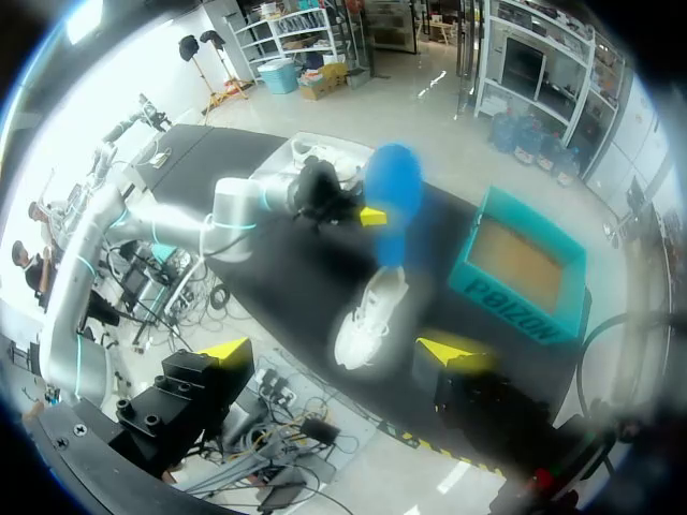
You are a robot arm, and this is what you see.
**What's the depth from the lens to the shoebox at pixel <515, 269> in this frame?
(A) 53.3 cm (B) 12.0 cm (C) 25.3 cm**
(A) 53.3 cm

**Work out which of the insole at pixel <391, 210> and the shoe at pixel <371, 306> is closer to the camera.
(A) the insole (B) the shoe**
(A) the insole

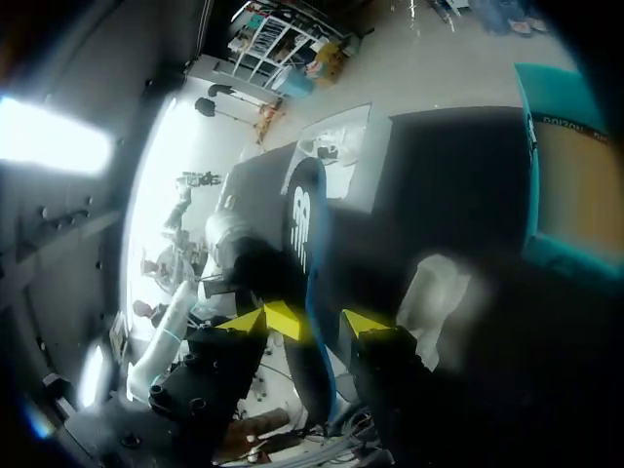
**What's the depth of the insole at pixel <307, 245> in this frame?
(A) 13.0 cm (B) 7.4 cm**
(A) 13.0 cm

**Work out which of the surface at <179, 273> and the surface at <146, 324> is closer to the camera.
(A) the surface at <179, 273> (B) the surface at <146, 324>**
(A) the surface at <179, 273>

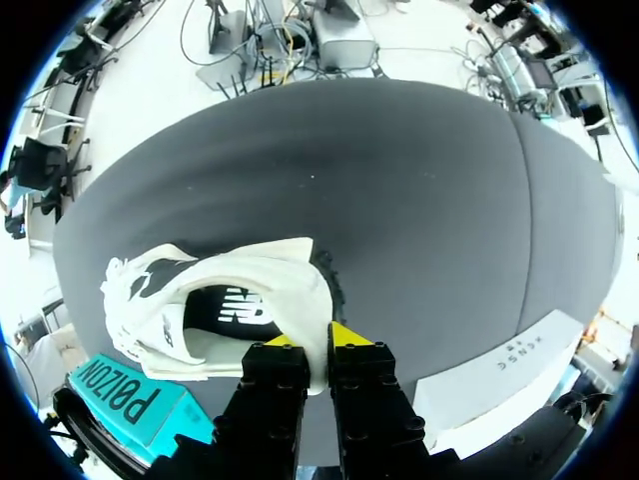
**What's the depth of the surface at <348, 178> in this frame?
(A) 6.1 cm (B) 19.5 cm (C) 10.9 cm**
(B) 19.5 cm

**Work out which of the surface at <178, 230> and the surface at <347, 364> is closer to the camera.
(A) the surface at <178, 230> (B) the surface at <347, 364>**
(B) the surface at <347, 364>

